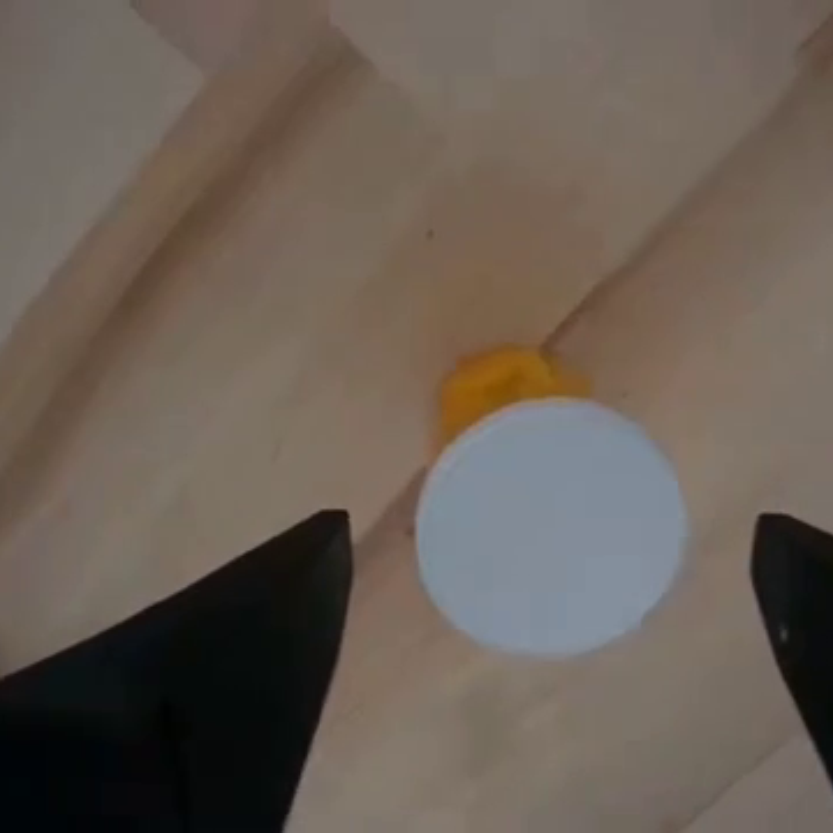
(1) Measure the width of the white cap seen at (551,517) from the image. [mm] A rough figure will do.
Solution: Roughly 44 mm
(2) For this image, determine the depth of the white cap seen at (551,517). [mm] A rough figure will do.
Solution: Roughly 120 mm
